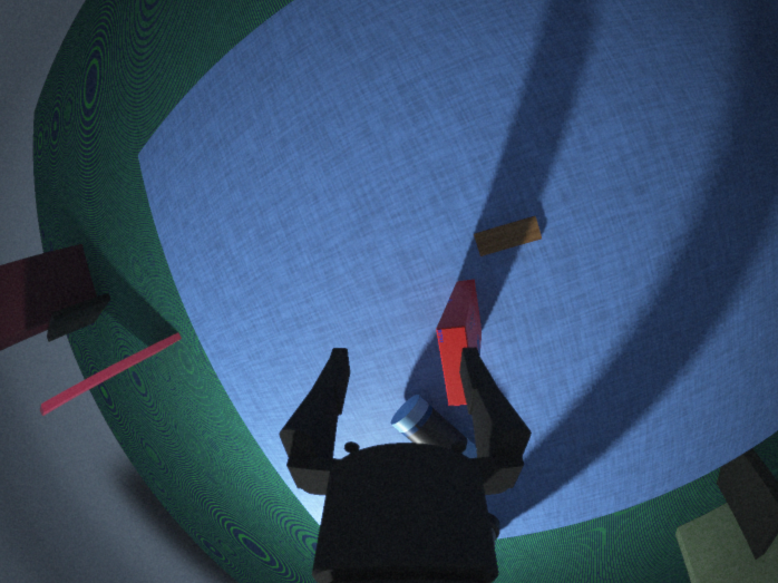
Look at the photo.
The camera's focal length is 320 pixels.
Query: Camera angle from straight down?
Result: 23 deg
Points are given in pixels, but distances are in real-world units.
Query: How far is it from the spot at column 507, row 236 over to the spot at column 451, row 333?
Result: 143 millimetres
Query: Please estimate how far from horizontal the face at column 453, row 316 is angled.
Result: 90 deg
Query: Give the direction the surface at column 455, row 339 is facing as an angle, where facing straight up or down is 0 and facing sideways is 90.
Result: 0 deg
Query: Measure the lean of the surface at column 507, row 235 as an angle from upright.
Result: 90 deg
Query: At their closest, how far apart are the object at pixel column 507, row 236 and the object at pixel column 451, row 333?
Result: 25 millimetres
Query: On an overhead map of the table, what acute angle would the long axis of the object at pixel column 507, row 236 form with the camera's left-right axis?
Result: 20 deg
